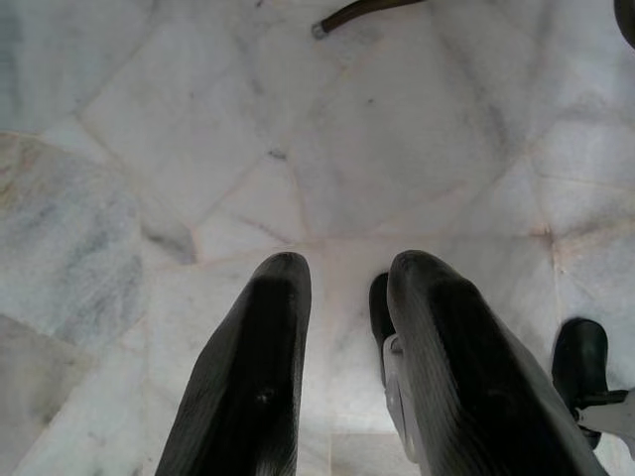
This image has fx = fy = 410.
### Which is further off, the surface at (x=85, y=90) or the surface at (x=347, y=302)?
The surface at (x=85, y=90)

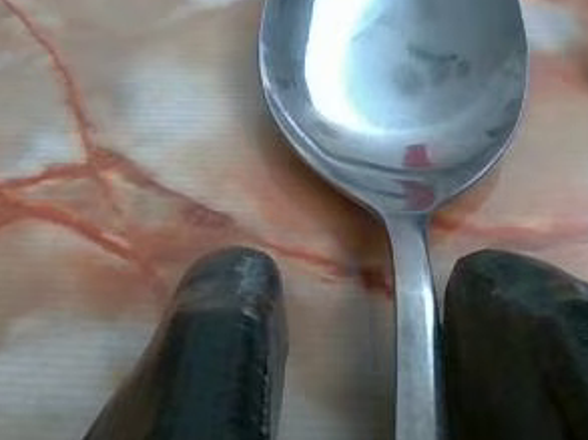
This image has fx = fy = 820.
### Which is further off, the spoon seen at (x=398, y=47) or the surface at (x=320, y=416)?
The spoon seen at (x=398, y=47)

